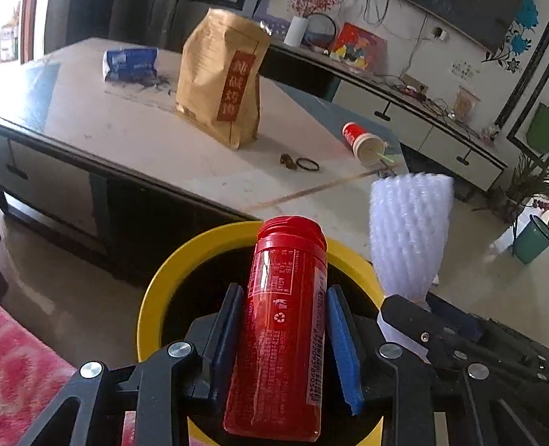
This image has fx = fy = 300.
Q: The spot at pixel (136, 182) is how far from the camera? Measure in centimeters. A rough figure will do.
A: The spot at pixel (136, 182) sits about 46cm away.
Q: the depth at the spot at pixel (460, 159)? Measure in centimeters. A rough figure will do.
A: 165cm from the camera.
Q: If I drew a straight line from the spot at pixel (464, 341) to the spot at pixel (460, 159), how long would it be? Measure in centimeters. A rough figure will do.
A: Roughly 196cm.
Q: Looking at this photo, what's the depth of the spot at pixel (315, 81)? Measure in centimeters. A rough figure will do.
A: Maybe 158cm.
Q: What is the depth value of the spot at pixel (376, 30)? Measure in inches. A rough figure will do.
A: I'd estimate 63in.
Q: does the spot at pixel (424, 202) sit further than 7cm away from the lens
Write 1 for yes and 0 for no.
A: 1
